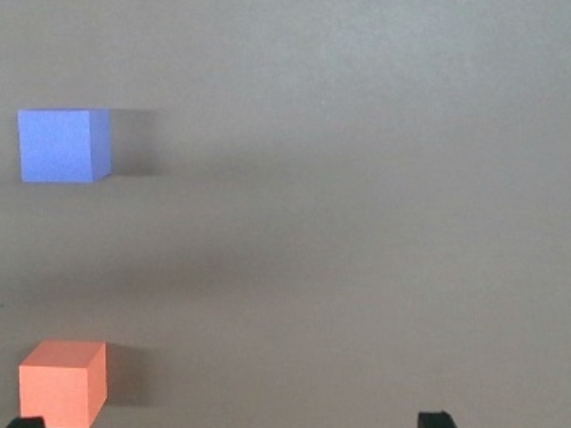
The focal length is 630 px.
Should someone who says the orange block seen at <62, 385> appears left of the gripper in the wrist camera view be corrected? Answer: no
If you swept your eyes down from the top edge of the picture, which of the orange block seen at <62, 385> or the purple block seen at <62, 145> would you come to first? Answer: the purple block
Turning the photo upside down by flipping it top to bottom, on which side would the orange block seen at <62, 385> appear, left or right? Answer: left
